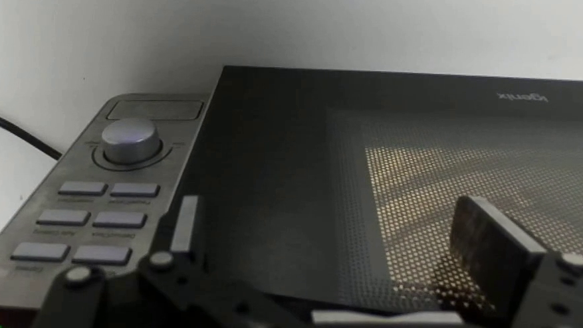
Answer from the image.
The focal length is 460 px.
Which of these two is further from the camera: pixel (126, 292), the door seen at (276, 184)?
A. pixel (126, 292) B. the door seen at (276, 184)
B. the door seen at (276, 184)
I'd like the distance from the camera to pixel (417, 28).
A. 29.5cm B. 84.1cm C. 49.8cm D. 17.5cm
A. 29.5cm
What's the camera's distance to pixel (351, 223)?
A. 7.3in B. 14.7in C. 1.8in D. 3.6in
A. 7.3in
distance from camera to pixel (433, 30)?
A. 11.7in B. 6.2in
A. 11.7in
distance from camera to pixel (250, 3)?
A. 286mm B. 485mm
A. 286mm
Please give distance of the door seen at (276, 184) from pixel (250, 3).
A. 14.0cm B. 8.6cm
A. 14.0cm
